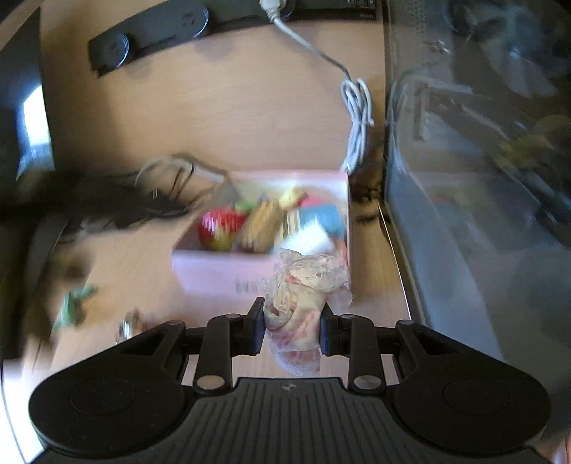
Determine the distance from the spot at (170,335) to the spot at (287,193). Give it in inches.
~12.4 in.

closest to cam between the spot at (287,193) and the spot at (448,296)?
The spot at (448,296).

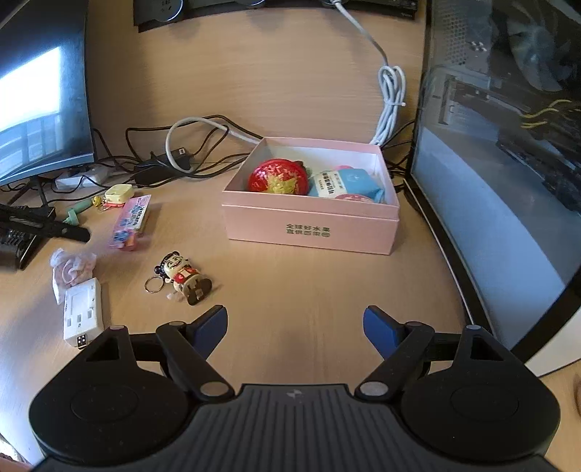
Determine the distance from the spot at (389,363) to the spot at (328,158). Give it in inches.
~15.8 in.

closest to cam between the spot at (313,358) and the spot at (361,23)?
The spot at (313,358).

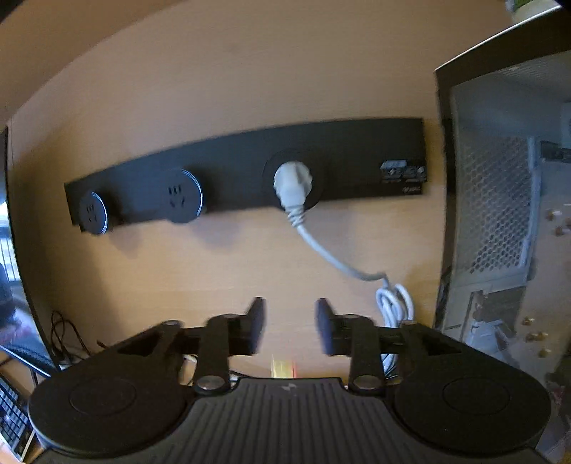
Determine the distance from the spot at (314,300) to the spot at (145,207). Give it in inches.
~9.2 in.

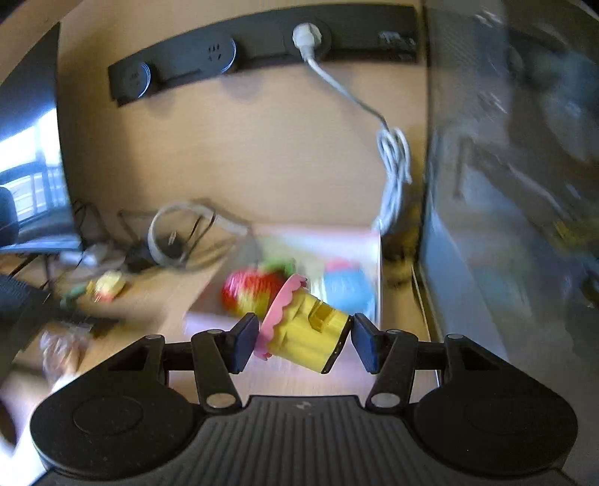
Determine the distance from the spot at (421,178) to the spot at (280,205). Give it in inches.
~8.3 in.

